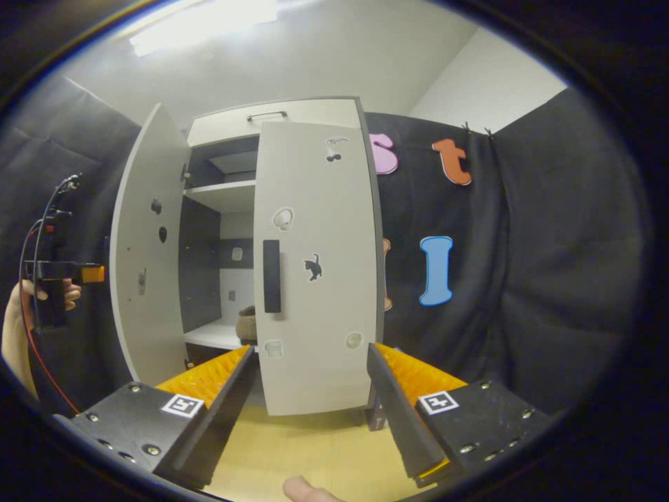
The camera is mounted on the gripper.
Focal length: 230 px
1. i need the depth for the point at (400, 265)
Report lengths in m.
0.832 m
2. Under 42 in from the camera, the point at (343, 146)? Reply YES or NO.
YES
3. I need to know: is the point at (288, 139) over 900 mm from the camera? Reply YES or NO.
NO
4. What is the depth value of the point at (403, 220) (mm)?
829 mm
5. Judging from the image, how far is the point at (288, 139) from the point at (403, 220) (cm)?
57.1 cm
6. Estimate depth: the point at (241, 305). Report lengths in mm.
726 mm
